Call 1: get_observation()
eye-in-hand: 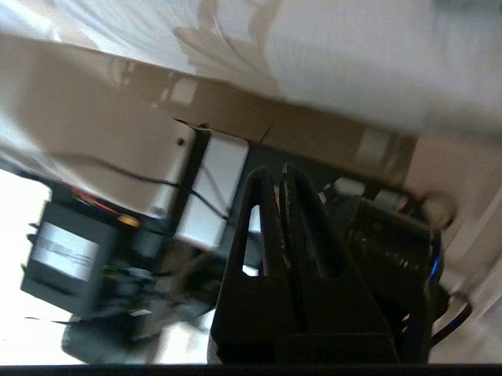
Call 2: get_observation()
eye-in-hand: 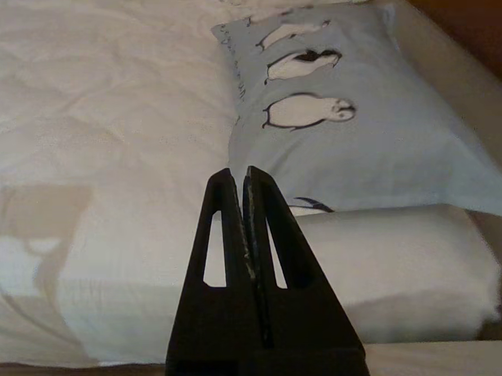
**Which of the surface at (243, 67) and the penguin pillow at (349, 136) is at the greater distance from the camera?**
surface at (243, 67)

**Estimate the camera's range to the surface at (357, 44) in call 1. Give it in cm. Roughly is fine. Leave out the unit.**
47

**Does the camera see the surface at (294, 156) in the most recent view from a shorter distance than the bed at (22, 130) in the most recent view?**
Yes.

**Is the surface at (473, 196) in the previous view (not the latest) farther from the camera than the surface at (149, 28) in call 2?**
No.

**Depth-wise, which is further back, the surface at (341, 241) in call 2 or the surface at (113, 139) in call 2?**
surface at (113, 139) in call 2

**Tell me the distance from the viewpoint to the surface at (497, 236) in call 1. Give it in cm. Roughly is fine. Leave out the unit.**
47

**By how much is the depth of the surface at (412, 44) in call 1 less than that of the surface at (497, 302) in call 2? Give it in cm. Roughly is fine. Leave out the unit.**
9

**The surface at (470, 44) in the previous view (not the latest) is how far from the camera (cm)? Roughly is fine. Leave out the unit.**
44

